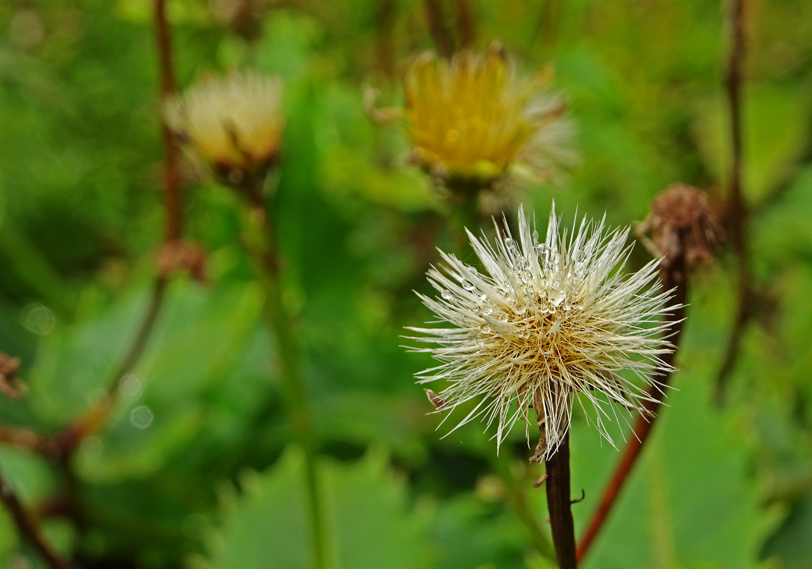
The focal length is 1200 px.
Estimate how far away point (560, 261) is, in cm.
14.4
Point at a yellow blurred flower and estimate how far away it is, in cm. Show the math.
Location: (483, 118)
Edge pixels: (407, 96), (574, 153)
Size in the image = √((574 − 407)² + (153 − 96)²) = 176 px
Actual size ≈ 3.0 cm
Distance = focal length × actual size / size in the image = 1200 × 3.0 / 176 = 20.5 cm
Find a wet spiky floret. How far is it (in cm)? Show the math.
Location: (547, 329)
Edge pixels: (419, 351), (668, 309)
Size in the image = √((668 − 419)² + (351 − 309)²) = 253 px
Actual size ≈ 3.0 cm
Distance = focal length × actual size / size in the image = 1200 × 3.0 / 253 = 14.2 cm
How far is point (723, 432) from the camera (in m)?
0.24
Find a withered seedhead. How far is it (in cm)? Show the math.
Location: (681, 226)
Edge pixels: (652, 199), (712, 254)
Size in the image = √((712 − 652)² + (254 − 199)²) = 81 px
Actual size ≈ 1.1 cm
Distance = focal length × actual size / size in the image = 1200 × 1.1 / 81 = 16.3 cm
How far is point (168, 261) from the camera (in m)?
0.25
